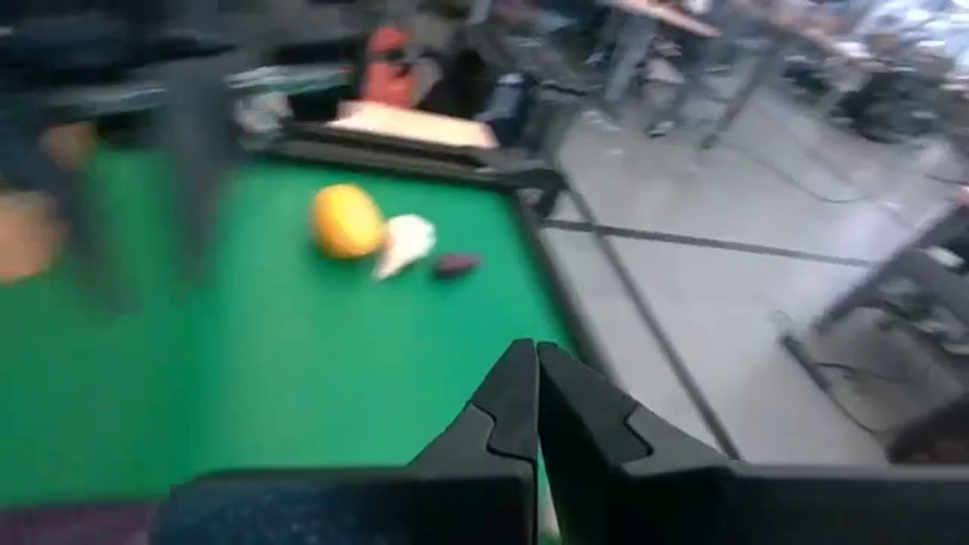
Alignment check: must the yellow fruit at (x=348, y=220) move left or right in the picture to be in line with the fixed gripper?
Right
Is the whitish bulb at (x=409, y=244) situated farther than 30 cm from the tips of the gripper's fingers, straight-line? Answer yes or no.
Yes
